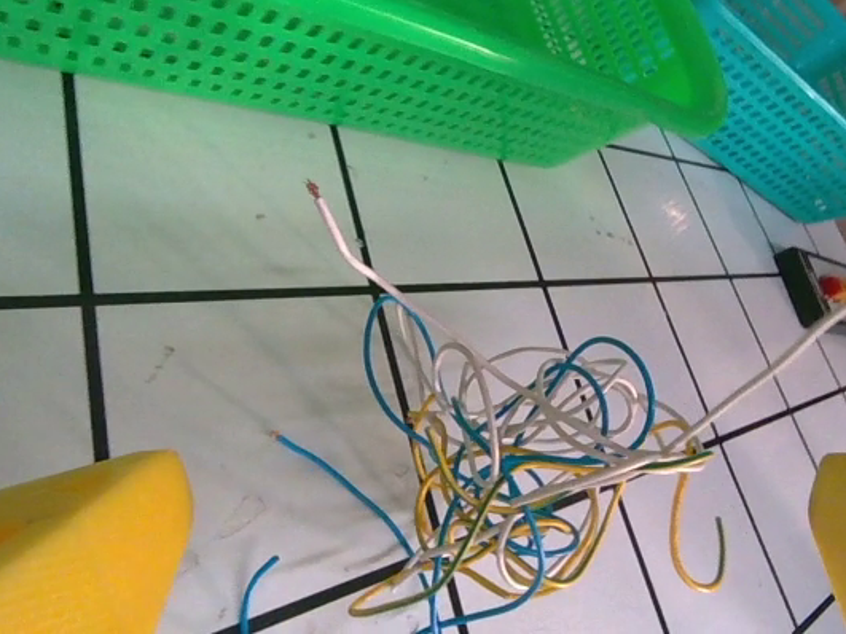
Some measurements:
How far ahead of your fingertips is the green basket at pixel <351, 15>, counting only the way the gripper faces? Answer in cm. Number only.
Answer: 11.4
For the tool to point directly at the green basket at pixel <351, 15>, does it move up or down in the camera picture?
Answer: up
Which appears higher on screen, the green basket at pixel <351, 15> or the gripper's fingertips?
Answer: the green basket at pixel <351, 15>
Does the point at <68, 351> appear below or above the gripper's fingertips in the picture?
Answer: above
